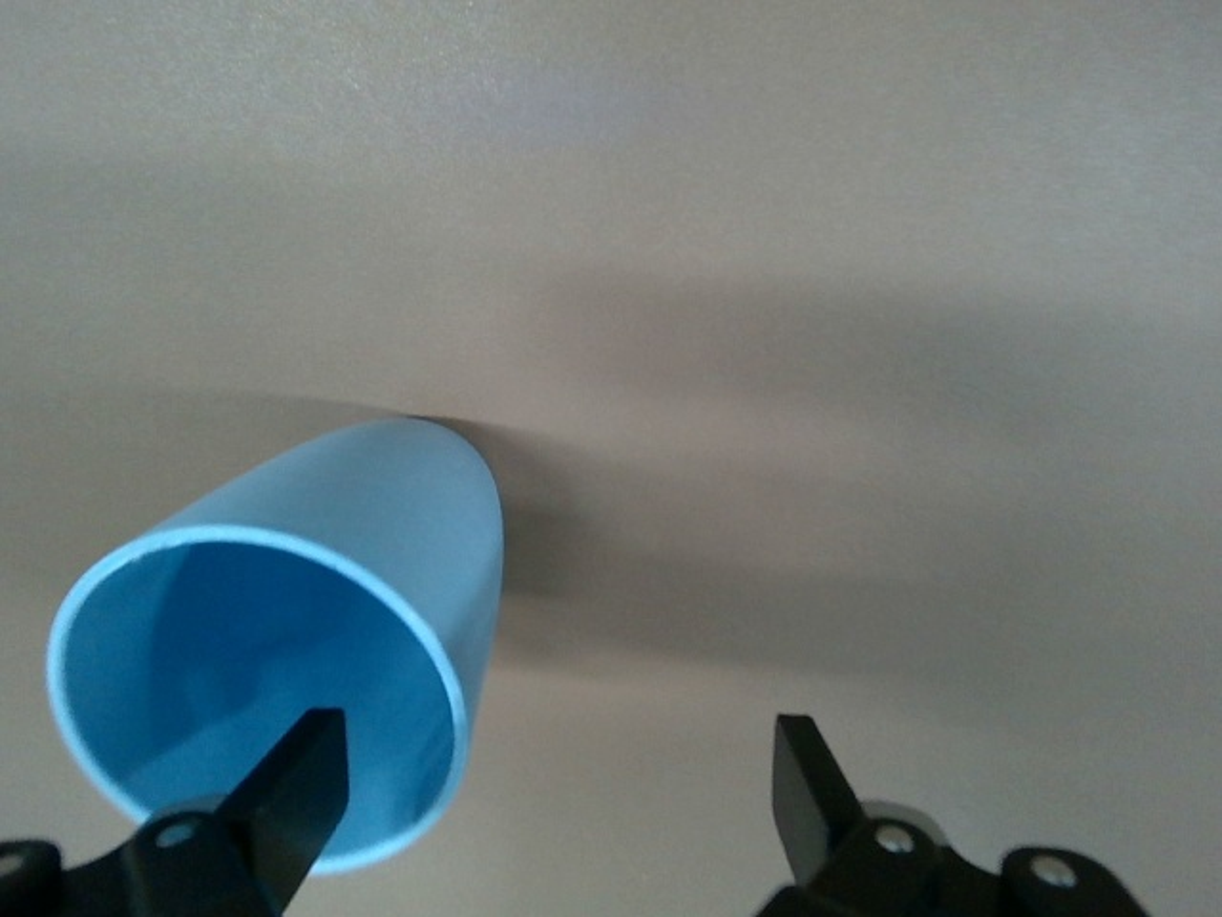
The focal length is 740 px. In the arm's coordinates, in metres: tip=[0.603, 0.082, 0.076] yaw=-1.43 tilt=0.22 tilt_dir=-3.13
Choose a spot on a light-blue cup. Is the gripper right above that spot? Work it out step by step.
Light-blue cup: at (277, 640)
Spot straight below the gripper: (586, 564)
Gap right in the image ~ -0.077 m
Gap up in the image ~ 0.004 m
Image right, in the arm's axes = (cos(yaw), sin(yaw)) = (cos(-1.43), sin(-1.43)) = (0.140, -0.990)
Image up, in the arm's axes = (-sin(yaw), cos(yaw)) = (0.990, 0.140)
Move = gap right * image right + gap up * image up = -0.077 * (0.140, -0.990) + 0.004 * (0.990, 0.140) = (-0.007, 0.077) m
Goal = tip + move = (0.603, 0.082) + (-0.007, 0.077) = (0.596, 0.159) m
Length of the move = sqrt((-0.007)**2 + 0.077**2) = 0.077 m
Lined up (within 0.02 m)? 0.077 >= 0.02, so no
